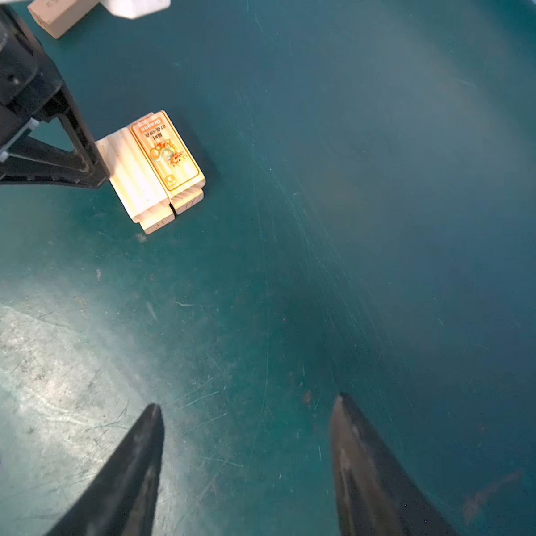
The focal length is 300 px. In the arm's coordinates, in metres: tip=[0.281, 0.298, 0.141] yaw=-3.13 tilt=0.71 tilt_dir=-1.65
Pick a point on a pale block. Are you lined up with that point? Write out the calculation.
Pale block: pixel (57, 21)
Spot straight below the gripper: (216, 365)
Gap right in the picture ≈ -0.137 m
Gap up in the picture ≈ 0.258 m
Picture right, in the arm's axes = (cos(yaw), sin(yaw)) = (cos(-3.13), sin(-3.13)) = (-1.000, -0.012)
Picture up, in the arm's axes = (-sin(yaw), cos(yaw)) = (0.012, -1.000)
Move = gap right × picture right + gap up × picture up = -0.137 × (-1.000, -0.012) + 0.258 × (0.012, -1.000) = (0.140, -0.256) m
Goal = tip + move = (0.281, 0.298) + (0.140, -0.256) = (0.421, 0.042) m
Distance to move = √(0.140² + (-0.256)²) = 0.292 m
Lined up (within 0.02 m)? 0.292 ≥ 0.02, so no
